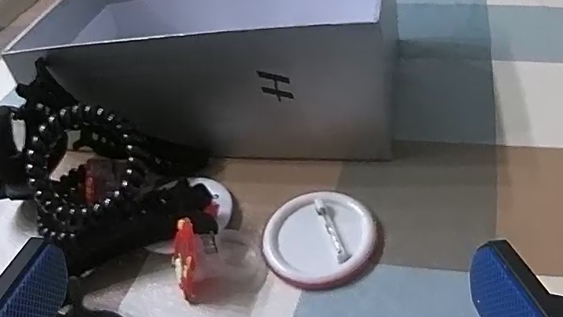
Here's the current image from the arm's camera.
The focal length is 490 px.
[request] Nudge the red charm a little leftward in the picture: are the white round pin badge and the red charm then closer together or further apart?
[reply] Further apart.
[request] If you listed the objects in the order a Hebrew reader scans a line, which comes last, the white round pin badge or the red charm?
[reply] The red charm.
